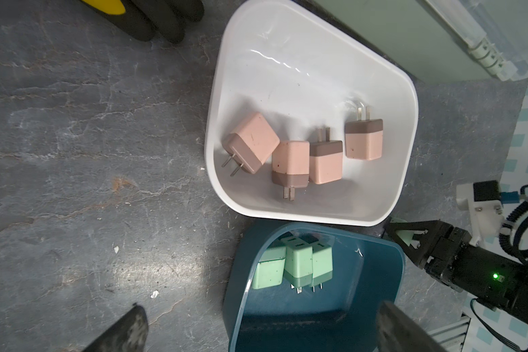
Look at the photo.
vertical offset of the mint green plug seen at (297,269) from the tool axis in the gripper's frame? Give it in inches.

The TCP, moving up or down in the gripper frame to center on the mint green plug seen at (297,269), needs to go 4.2 inches down.

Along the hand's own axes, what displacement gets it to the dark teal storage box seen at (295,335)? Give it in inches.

The hand-frame displacement from the fingertips to the dark teal storage box seen at (295,335) is 2.0 inches to the right, 8.0 inches down and 5.1 inches forward.

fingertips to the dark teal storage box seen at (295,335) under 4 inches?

No.

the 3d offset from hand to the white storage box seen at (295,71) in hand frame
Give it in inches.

1.7 inches to the right, 3.6 inches up and 8.9 inches forward, gripper frame.

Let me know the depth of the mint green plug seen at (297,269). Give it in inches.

Estimated at 10.7 inches.

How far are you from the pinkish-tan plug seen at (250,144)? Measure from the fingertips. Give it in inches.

It's 6.4 inches.

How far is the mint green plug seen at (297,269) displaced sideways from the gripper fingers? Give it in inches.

Best guess: 1.9 inches to the right.

